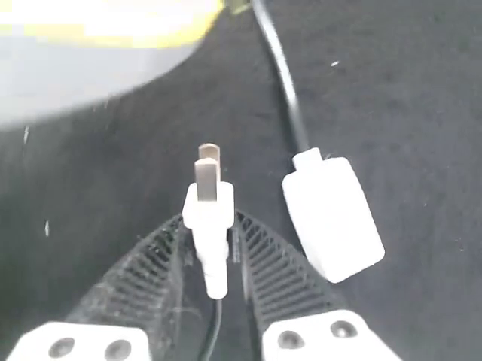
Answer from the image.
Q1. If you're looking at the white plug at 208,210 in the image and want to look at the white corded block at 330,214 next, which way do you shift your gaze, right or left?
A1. right

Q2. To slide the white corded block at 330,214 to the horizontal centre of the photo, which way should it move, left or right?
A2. left

